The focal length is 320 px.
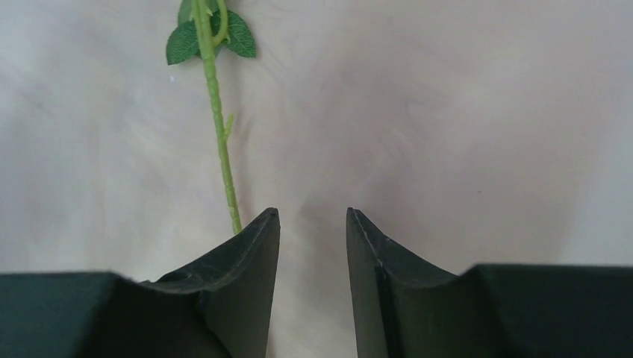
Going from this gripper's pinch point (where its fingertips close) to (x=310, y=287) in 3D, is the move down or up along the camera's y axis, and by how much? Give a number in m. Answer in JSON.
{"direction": "down", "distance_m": 0.041}

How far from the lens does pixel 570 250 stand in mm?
144

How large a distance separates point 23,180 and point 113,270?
92 millimetres

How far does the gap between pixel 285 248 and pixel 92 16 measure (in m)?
0.20

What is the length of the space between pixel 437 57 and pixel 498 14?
0.04m

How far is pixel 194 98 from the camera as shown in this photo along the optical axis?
190mm

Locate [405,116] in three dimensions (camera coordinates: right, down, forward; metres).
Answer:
(0.047, -0.031, 0.164)

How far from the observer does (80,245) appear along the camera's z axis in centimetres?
20.1

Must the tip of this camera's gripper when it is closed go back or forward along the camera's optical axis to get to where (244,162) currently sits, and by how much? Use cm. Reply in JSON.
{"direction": "forward", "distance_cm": 3.1}

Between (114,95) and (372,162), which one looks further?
(114,95)

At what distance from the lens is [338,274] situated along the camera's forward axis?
0.17m

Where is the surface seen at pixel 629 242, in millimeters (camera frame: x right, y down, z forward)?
(139, 29, 139)

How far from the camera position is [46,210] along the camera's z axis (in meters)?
0.21

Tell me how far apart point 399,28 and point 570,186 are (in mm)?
112

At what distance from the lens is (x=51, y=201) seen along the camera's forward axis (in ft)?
0.68

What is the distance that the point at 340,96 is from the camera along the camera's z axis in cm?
17.1

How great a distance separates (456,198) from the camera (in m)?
0.16

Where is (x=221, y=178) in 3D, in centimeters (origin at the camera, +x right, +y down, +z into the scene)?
(-5.3, 0.1, 18.3)

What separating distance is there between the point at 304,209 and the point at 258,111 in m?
0.06

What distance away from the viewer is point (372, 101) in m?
0.17

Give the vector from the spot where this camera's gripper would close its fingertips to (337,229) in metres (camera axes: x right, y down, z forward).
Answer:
(0.019, 0.009, 0.019)

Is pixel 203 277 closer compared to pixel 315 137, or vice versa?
pixel 203 277

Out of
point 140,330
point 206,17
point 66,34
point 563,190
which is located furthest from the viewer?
point 66,34

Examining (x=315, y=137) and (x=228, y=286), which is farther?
(x=315, y=137)

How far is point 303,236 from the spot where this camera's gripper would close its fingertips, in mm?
26

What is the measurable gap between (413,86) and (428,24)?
0.03m

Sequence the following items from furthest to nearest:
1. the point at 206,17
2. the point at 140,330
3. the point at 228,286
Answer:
1. the point at 206,17
2. the point at 228,286
3. the point at 140,330
